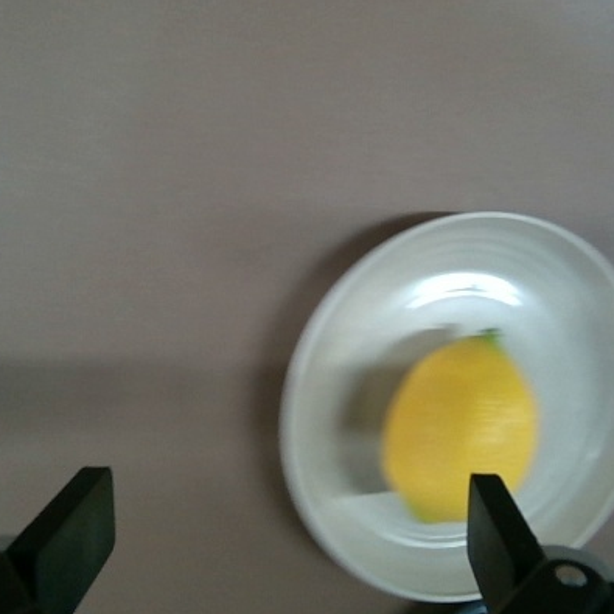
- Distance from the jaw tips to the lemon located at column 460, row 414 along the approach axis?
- Roughly 9.0 cm.
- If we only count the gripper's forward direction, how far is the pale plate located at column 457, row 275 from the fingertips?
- 13.6 cm forward.
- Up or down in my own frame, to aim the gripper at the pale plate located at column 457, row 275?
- Move up.
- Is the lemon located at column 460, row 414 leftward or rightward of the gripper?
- Right, as far as I can tell.
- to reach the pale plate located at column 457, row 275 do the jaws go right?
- yes
